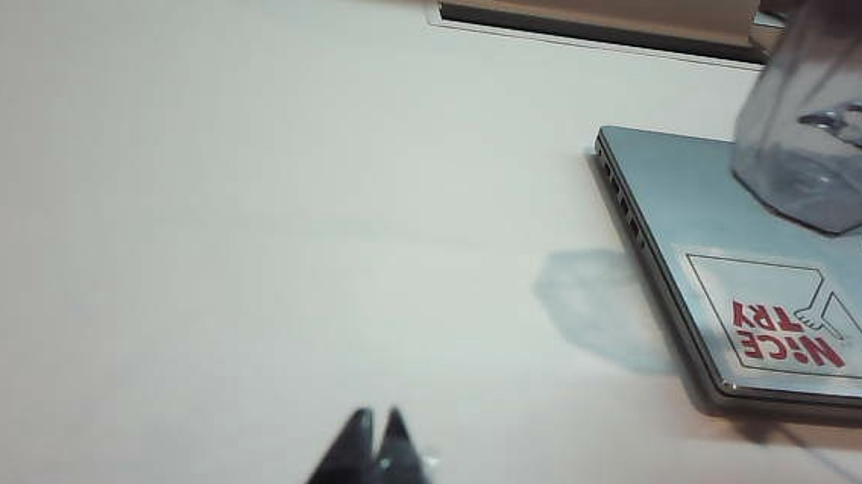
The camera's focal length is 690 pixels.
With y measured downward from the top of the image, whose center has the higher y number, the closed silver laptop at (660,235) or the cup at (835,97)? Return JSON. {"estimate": "the closed silver laptop"}
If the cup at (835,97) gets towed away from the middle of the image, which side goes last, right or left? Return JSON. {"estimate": "left"}
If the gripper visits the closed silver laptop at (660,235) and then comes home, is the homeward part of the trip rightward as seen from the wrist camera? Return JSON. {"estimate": "no"}
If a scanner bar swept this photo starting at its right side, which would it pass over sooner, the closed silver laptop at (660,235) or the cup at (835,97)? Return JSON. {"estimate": "the cup"}
